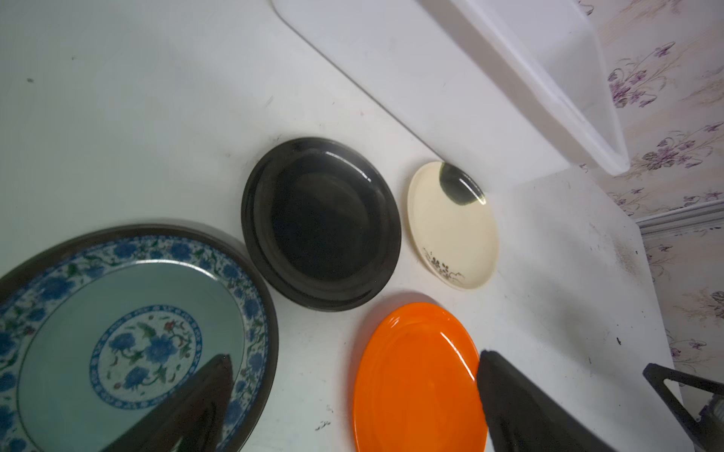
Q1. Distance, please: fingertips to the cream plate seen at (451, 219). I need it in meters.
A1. 0.265

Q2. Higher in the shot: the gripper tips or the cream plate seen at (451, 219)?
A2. The cream plate seen at (451, 219)

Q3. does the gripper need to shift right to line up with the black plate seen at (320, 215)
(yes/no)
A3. No

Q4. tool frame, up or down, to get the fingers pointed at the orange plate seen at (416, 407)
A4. down

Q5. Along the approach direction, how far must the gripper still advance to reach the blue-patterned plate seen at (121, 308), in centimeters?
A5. 5.6

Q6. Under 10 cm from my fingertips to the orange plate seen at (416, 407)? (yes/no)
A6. No

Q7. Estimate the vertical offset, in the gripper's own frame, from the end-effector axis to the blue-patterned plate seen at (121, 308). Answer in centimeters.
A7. 2.5 down

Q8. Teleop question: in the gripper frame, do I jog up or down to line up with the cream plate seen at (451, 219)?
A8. down

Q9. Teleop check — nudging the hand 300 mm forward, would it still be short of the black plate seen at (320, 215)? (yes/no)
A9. No

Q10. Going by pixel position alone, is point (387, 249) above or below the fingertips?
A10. Above

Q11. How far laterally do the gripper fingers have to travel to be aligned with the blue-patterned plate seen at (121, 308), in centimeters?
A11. 14.1 left

